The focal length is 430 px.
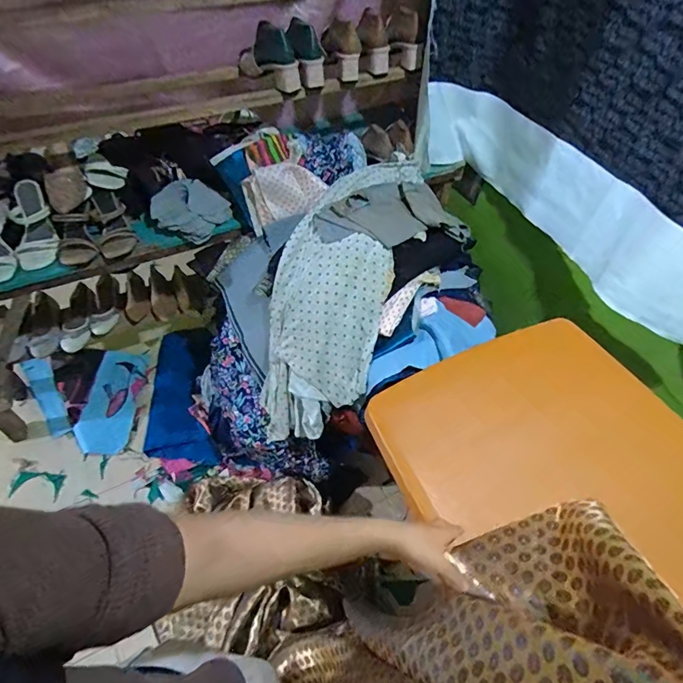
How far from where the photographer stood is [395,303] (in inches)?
37.38

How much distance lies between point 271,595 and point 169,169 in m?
1.08

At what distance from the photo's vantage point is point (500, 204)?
134.8cm

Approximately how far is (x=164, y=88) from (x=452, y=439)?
1120mm

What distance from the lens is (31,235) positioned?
1.06 m

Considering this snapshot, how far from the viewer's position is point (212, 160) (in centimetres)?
99.8

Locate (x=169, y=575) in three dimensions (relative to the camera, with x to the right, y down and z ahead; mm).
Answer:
(-114, 155, 282)

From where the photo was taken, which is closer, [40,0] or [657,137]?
[40,0]

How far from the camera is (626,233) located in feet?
3.11

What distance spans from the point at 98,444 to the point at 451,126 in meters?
1.43

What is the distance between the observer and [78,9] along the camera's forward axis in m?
0.88

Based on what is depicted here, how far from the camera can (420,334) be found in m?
0.89

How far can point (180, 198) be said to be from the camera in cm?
109.8

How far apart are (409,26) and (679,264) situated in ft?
2.67

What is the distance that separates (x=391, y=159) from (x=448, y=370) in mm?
660

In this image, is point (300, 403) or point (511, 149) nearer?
point (300, 403)

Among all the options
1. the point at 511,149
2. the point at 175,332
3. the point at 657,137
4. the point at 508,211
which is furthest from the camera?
the point at 175,332

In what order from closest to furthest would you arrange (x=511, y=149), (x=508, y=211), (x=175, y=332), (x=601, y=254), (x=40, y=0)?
1. (x=40, y=0)
2. (x=601, y=254)
3. (x=511, y=149)
4. (x=508, y=211)
5. (x=175, y=332)

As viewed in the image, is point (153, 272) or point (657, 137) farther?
point (153, 272)

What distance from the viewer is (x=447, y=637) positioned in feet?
1.56

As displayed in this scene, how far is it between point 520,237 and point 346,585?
1.14 metres

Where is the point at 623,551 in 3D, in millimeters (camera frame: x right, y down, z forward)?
(258, 191, 389)

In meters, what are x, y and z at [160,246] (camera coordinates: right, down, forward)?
(-0.450, -0.236, 1.060)
